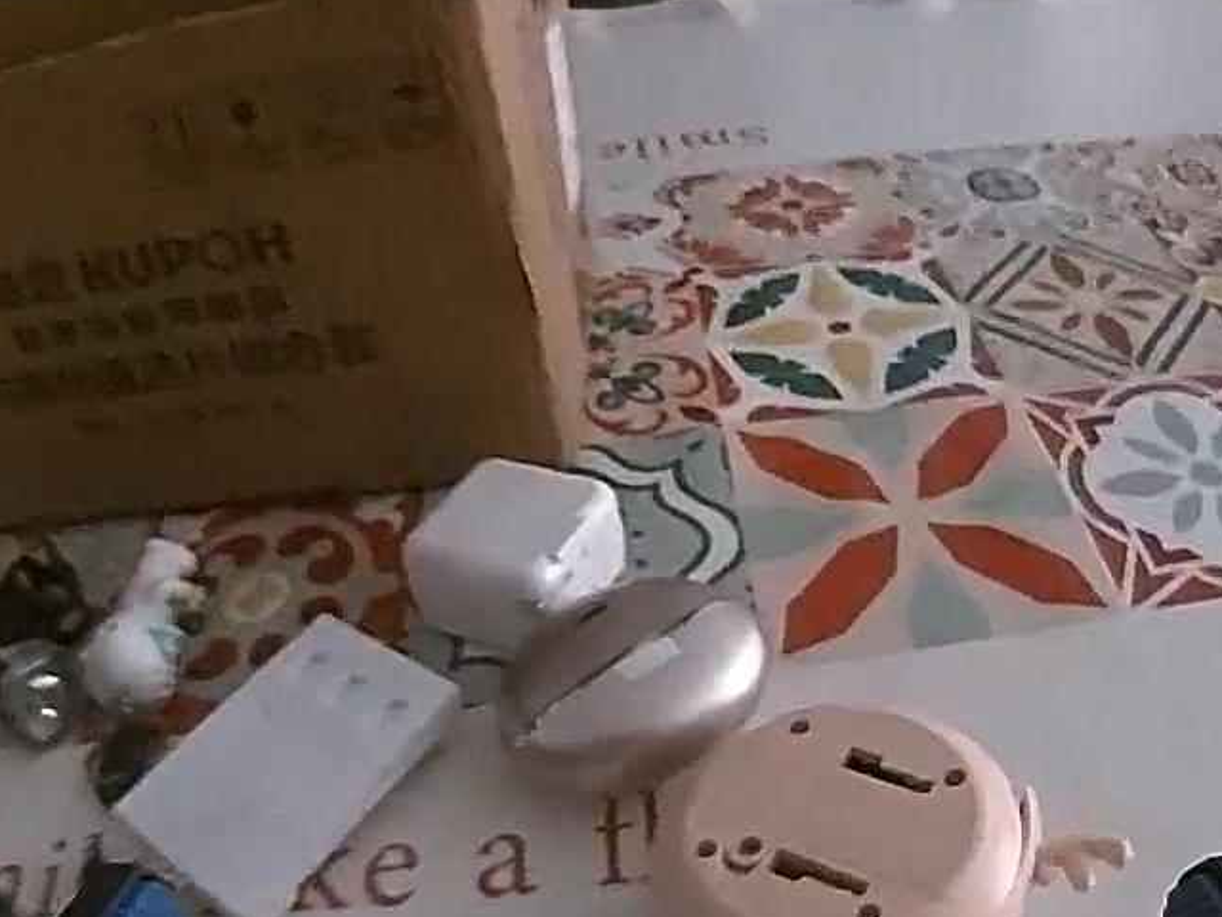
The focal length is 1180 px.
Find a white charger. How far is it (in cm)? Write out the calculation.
Location: (510, 549)
Opposite edges: (418, 610), (605, 484)
Apparent span = sqrt((605 - 418)^2 + (610 - 484)^2) = 225 px
Physical span: about 5.6 cm
Distance from the camera = focal length * physical span / apparent span = 1180 * 5.6 / 225 = 29.4 cm
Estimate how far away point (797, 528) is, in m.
0.315
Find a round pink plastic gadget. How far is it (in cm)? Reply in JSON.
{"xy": [848, 858], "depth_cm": 19.6}
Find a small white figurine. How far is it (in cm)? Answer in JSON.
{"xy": [138, 644], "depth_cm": 27.4}
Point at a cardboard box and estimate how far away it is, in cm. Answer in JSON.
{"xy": [212, 220], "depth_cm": 27.6}
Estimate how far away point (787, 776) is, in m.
0.214
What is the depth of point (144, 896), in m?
0.098
